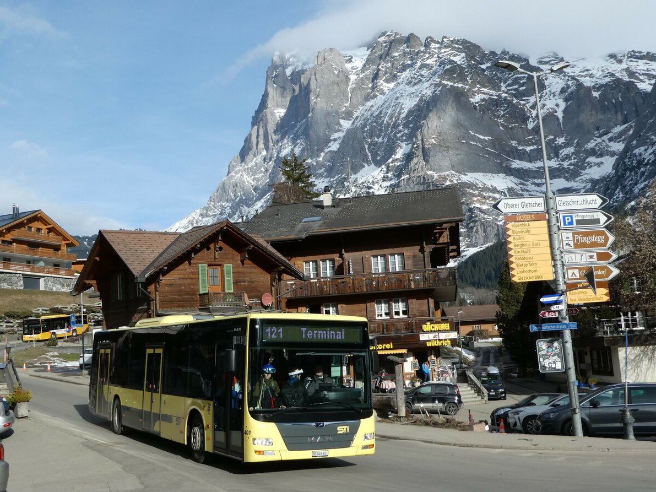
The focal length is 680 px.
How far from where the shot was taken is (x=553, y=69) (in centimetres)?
1887

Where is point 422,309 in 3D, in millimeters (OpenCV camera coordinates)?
(5860, 3943, 42087)

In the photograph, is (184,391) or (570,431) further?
(570,431)

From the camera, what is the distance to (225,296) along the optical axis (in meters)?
35.1

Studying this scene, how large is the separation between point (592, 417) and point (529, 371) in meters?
40.1

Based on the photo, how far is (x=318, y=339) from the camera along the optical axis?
42.3 ft

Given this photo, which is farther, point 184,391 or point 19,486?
point 184,391

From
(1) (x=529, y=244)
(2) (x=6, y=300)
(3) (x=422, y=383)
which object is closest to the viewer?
(1) (x=529, y=244)

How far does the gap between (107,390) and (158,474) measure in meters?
9.21

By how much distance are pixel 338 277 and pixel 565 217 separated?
25.3 m

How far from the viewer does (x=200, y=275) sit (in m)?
35.9

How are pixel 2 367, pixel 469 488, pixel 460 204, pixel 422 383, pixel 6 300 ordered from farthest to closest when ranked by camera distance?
pixel 6 300, pixel 460 204, pixel 422 383, pixel 2 367, pixel 469 488

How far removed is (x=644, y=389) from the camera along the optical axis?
18.2m

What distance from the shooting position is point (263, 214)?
51.0 meters

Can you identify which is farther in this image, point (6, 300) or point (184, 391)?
point (6, 300)

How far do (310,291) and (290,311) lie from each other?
260 cm

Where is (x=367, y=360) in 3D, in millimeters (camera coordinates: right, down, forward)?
(778, 2239, 13280)

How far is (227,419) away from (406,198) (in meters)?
35.6

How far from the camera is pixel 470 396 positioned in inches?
1487

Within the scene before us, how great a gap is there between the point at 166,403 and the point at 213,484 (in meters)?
5.00

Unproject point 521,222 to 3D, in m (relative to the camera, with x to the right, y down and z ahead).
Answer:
(5.06, -0.60, 17.67)

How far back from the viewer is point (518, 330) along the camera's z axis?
58699 mm

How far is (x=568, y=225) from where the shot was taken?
17508 mm
